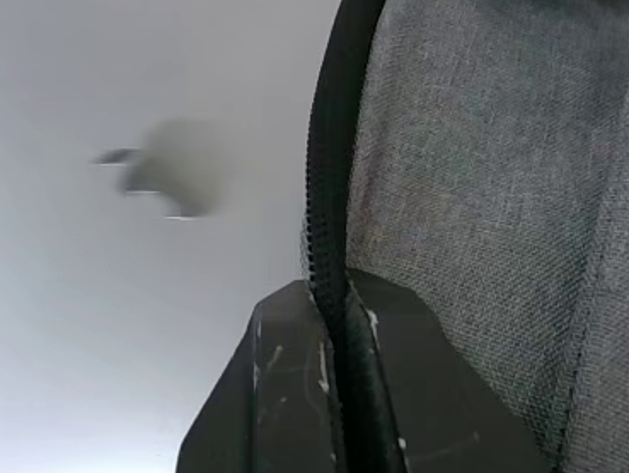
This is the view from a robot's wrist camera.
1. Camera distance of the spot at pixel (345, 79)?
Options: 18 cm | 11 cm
11 cm
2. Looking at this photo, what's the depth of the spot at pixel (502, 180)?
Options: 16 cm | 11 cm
11 cm
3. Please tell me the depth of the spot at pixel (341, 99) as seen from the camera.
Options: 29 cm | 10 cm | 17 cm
10 cm
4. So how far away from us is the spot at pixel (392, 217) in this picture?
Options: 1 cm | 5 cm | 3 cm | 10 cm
10 cm
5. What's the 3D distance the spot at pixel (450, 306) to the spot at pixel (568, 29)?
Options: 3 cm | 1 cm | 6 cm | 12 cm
6 cm
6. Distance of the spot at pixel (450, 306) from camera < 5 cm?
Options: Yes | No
No
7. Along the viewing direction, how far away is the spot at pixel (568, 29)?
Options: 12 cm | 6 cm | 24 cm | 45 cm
12 cm
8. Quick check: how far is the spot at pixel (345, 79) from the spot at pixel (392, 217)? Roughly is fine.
2 cm
